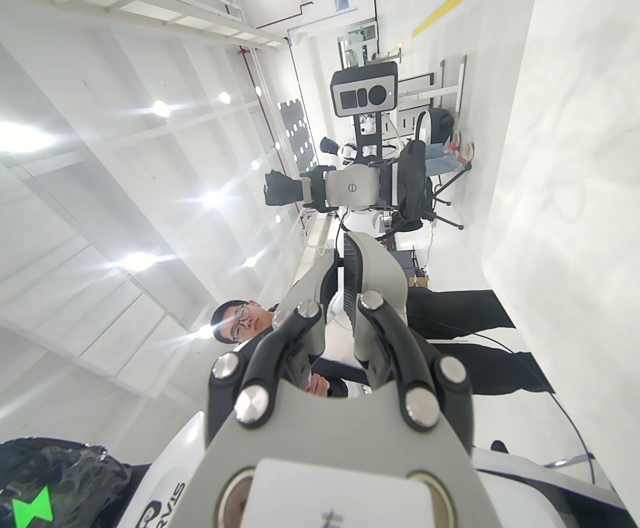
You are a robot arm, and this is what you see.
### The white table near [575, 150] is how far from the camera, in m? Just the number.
0.25

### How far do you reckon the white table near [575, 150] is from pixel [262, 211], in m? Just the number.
5.44

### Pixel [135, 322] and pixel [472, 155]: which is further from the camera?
pixel [135, 322]

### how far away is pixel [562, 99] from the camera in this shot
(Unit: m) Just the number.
0.26

